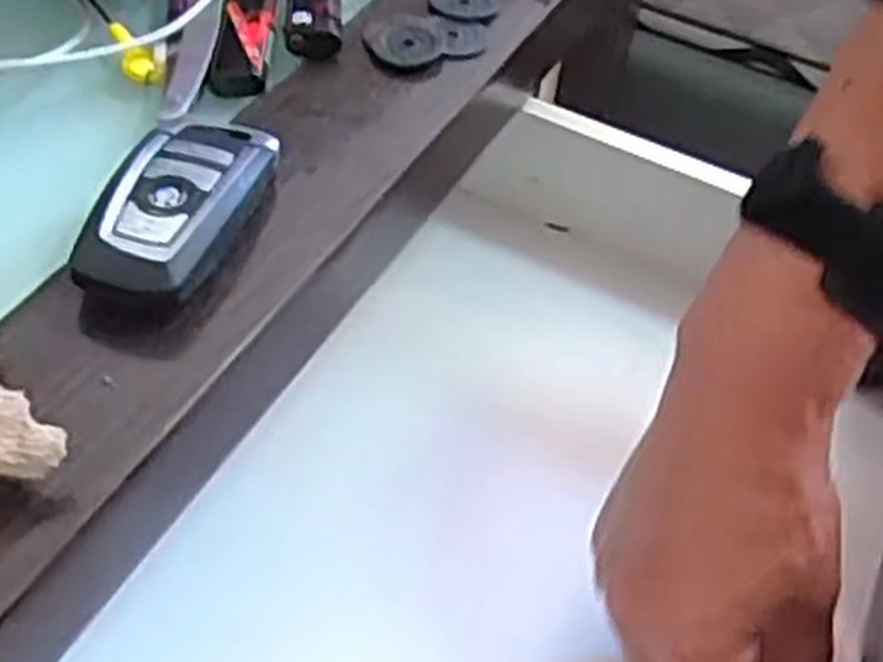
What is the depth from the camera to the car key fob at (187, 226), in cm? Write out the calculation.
Edge pixels: (226, 125), (117, 300)
Real span across the view ~ 5.9 cm
Apparent span = sqrt((226 - 117)**2 + (300 - 125)**2) = 206 px
Focal length ~ 1120 px
Distance from the camera = focal length * real span / apparent span = 1120 * 5.9 / 206 = 32.1 cm
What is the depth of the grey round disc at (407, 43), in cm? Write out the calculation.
Edge pixels: (363, 43), (442, 43)
Real span across the view ~ 2.9 cm
Apparent span = 442 - 363 = 79 px
Distance from the camera = focal length * real span / apparent span = 1120 * 2.9 / 79 = 41.1 cm
